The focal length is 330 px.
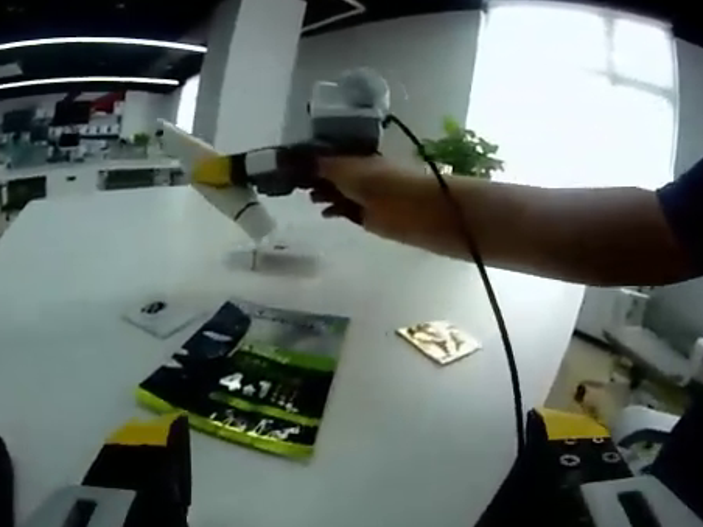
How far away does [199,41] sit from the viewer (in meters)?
3.432

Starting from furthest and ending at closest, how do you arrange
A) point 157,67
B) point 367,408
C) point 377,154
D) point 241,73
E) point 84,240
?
point 157,67
point 241,73
point 84,240
point 377,154
point 367,408

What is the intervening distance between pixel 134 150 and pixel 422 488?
168.36 inches

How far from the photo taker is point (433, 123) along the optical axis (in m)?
2.516

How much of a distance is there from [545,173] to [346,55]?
2.325 m

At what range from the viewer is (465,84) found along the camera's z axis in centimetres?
227.0

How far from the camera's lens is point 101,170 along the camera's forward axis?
1.758 m

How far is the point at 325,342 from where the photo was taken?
0.257 metres

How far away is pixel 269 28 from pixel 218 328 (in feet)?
10.282

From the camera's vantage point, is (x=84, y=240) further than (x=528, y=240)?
Yes

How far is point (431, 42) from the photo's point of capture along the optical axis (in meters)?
2.377

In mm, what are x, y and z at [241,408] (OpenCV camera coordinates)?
(-65, 86, 174)

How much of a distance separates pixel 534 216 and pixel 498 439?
152 millimetres

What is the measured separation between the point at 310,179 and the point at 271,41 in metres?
3.009

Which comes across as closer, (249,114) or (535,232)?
(535,232)

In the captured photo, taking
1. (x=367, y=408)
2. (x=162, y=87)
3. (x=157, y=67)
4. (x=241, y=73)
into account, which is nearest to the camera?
(x=367, y=408)

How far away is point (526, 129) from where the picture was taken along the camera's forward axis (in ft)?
6.880

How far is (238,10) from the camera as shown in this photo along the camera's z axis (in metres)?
2.133

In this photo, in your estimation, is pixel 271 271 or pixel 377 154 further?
pixel 271 271

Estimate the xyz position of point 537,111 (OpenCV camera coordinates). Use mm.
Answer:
(1399, -1154, 2007)

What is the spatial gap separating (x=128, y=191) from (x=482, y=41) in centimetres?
274.1

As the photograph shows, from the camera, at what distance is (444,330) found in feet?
1.028

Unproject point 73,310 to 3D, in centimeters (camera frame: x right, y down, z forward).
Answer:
(-25.7, 4.2, 22.2)
